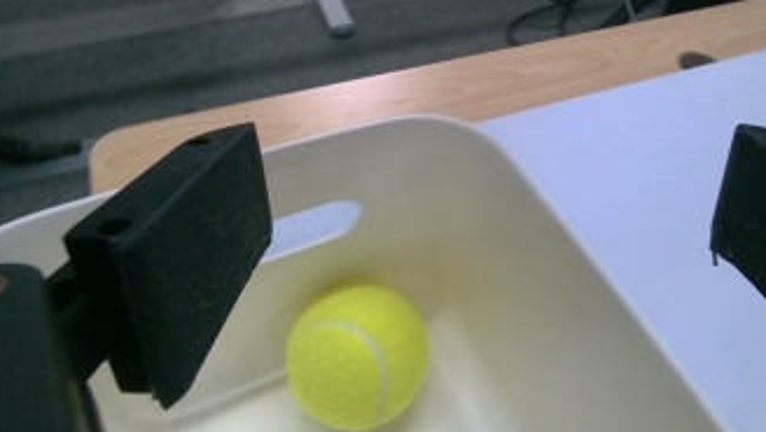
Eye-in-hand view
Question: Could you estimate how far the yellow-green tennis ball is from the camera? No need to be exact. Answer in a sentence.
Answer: The yellow-green tennis ball lies at roughly 22 cm from the camera.

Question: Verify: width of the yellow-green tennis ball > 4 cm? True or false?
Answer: true

